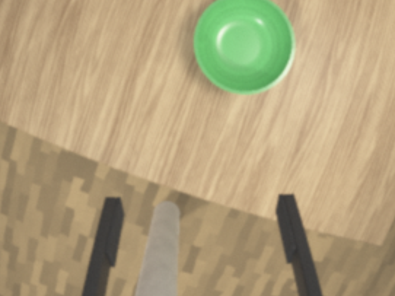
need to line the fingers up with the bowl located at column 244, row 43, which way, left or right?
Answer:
I'd say right.
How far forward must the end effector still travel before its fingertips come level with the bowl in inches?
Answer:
About 7.8 inches.
